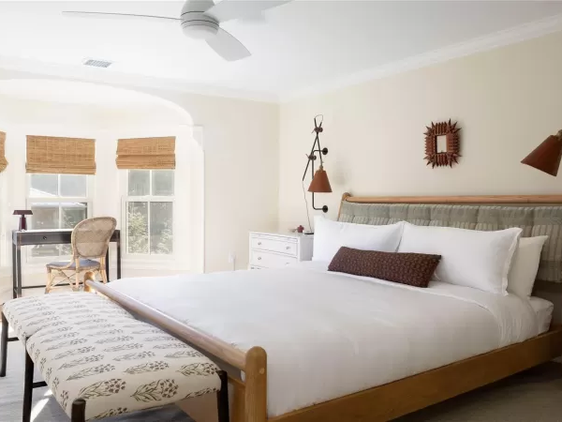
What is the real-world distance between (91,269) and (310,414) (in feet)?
11.7

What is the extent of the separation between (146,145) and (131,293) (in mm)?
3171

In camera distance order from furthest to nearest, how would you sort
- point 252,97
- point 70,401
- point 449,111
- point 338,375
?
1. point 252,97
2. point 449,111
3. point 338,375
4. point 70,401

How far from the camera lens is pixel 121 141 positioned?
5.79 m

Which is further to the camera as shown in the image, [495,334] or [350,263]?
[350,263]

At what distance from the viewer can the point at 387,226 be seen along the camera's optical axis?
363cm

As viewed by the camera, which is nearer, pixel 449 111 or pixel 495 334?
pixel 495 334

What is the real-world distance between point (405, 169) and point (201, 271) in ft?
7.52

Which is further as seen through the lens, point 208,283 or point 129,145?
point 129,145

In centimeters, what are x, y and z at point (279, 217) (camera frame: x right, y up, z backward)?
(-2, -7, -561)

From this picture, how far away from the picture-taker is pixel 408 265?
3.08m

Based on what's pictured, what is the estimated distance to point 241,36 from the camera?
3.52 m

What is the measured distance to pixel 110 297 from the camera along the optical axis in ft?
9.71

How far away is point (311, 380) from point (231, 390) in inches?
11.9

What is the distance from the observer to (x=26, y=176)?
545 centimetres

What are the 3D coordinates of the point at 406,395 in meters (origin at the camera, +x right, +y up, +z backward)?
(0.53, -0.78, -2.18)

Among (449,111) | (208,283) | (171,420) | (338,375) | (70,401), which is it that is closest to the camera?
(70,401)

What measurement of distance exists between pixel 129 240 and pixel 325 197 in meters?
2.40

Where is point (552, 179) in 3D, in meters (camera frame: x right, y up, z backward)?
(1.72, 0.20, -3.30)

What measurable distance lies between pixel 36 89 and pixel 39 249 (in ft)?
5.75

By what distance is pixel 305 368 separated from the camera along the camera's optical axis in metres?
1.90

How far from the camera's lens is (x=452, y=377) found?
2.38 meters

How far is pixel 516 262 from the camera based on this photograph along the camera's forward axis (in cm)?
301
